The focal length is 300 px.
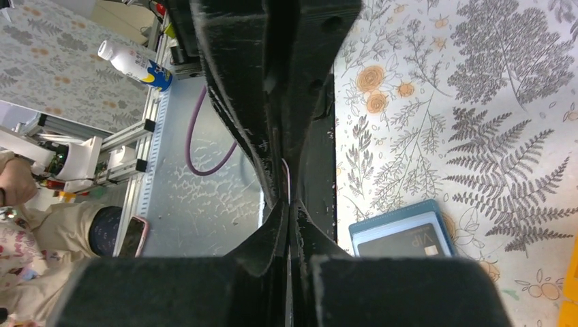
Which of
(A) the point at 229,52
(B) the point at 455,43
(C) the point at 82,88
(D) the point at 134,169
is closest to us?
(A) the point at 229,52

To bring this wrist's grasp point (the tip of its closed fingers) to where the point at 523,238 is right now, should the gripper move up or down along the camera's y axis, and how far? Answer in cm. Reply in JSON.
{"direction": "down", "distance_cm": 4.6}

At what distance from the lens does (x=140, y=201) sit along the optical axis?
686 millimetres

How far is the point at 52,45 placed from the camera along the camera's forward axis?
1.739 metres

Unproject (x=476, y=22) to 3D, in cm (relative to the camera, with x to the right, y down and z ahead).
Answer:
(21.4, -16.8, 33.9)

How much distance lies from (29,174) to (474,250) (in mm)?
1057

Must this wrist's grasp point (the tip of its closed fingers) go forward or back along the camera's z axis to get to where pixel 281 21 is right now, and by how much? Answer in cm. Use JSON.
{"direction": "back", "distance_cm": 4.1}

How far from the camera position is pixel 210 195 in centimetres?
53.8

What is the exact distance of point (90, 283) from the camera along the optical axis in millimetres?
32

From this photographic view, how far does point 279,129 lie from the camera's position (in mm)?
140

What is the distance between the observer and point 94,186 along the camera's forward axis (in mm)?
839

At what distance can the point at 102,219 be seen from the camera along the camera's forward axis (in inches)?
35.70

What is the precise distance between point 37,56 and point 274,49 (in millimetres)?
2212

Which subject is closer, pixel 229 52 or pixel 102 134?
pixel 229 52

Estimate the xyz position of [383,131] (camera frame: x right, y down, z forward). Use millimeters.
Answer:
(115, -44, 371)

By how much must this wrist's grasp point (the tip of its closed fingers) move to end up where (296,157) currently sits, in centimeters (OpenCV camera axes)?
(0.3, -2.3, 0.4)

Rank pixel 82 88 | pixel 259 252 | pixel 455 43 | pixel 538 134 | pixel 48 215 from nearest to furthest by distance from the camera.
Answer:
1. pixel 259 252
2. pixel 538 134
3. pixel 455 43
4. pixel 48 215
5. pixel 82 88

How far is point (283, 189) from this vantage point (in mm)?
165

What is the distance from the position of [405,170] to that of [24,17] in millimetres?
2288

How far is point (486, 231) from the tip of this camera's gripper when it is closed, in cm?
23.2

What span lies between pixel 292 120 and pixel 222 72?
0.042 meters

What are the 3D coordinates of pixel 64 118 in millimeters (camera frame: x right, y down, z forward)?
(-1345, -284, 1724)

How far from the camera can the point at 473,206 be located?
0.292 m

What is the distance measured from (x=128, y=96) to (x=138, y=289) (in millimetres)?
2332

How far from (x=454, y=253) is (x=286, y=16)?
278 millimetres

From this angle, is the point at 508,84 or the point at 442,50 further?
the point at 442,50

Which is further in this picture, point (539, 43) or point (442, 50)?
point (442, 50)
